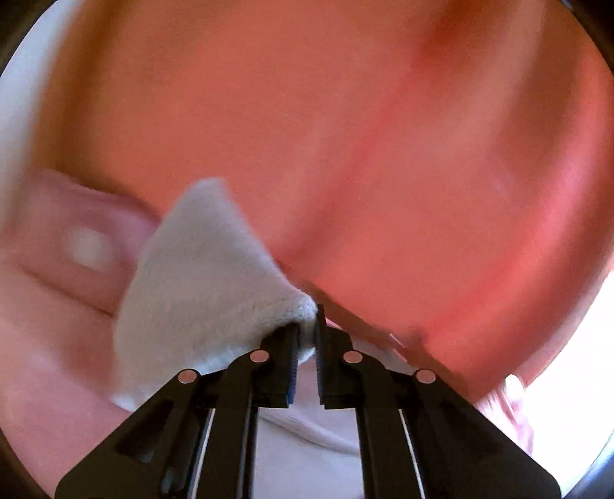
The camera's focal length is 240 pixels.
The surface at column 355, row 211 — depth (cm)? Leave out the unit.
28.6

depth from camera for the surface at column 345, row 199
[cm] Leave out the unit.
27.8

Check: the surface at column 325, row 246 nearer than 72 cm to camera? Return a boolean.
true

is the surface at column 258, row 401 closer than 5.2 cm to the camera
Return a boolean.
false

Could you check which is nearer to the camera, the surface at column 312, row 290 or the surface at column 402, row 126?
surface at column 402, row 126

